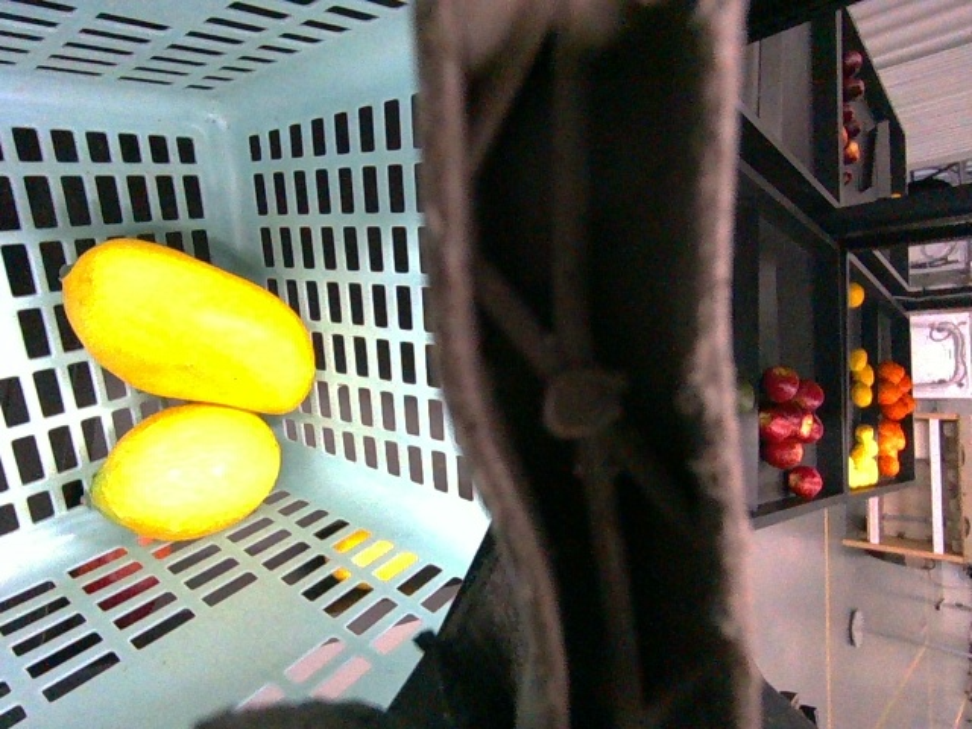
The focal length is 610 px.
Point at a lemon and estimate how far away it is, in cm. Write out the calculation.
Pixel: (186, 473)
Opposite edges: (149, 417), (223, 529)
Apparent size = sqrt((223 - 149)**2 + (529 - 417)**2) = 134 px
True size ~ 5.9 cm
Depth = focal length * true size / apparent size = 610 * 5.9 / 134 = 26.9 cm
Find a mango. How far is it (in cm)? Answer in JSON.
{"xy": [183, 327], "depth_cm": 23.9}
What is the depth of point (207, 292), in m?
0.245
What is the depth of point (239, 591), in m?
0.255
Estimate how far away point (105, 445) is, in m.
0.283
